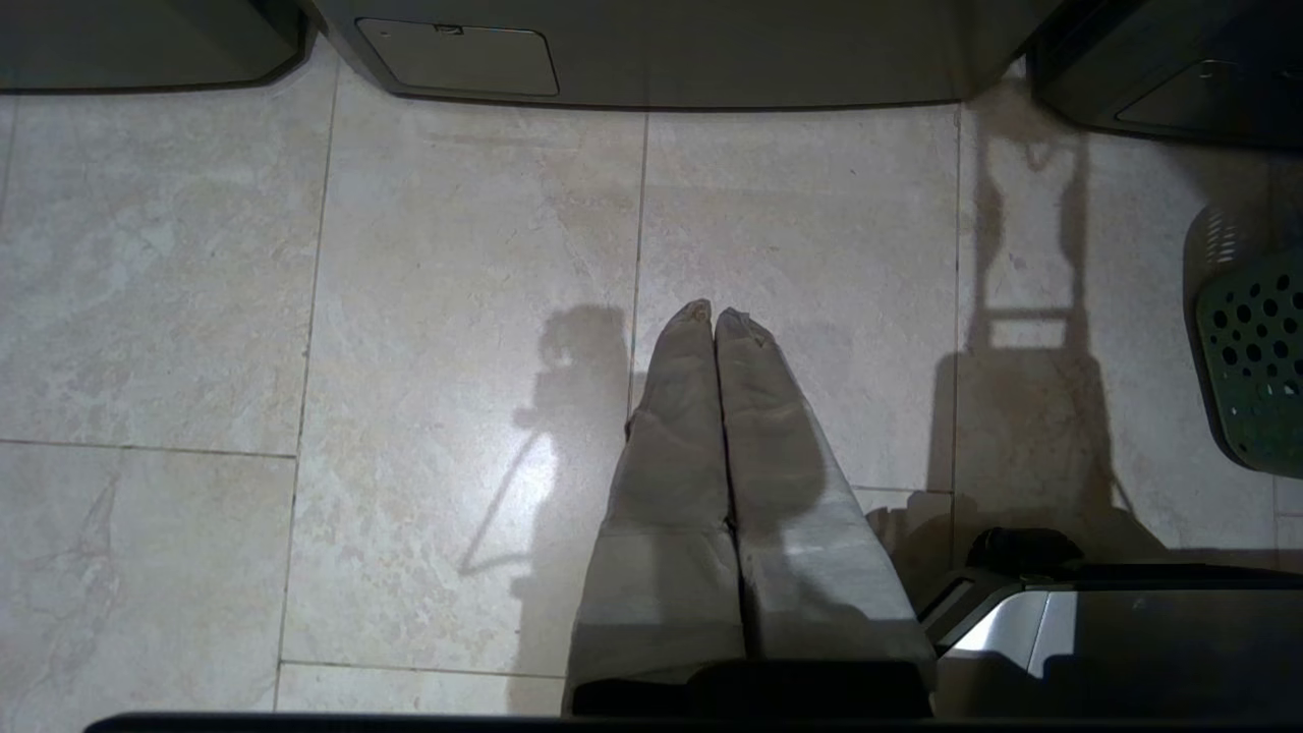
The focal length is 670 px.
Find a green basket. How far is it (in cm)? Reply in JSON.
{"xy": [1250, 298], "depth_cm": 59.5}
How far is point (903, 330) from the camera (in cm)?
67.9
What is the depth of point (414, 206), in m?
0.687
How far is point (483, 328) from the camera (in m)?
0.679
